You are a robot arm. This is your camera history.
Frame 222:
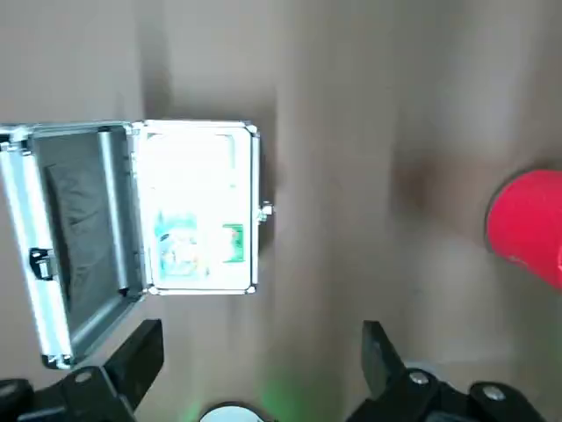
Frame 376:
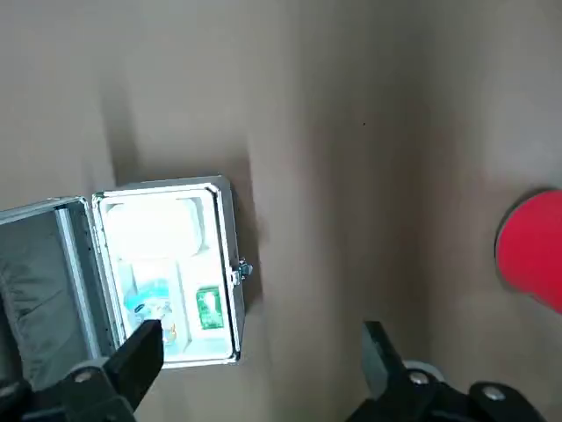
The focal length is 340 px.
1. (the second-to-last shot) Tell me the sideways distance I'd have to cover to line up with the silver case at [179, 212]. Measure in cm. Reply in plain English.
Centering the tool tip on the silver case at [179, 212] calls for a sideways translation of 15.0 cm to the left.
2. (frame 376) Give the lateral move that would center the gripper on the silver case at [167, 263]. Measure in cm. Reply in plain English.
The horizontal offset in the image from the tool tip to the silver case at [167, 263] is 15.6 cm to the left.
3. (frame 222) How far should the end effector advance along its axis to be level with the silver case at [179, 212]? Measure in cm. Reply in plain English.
Measured along the approach axis, the fingertips are short of the silver case at [179, 212] by 35.0 cm.
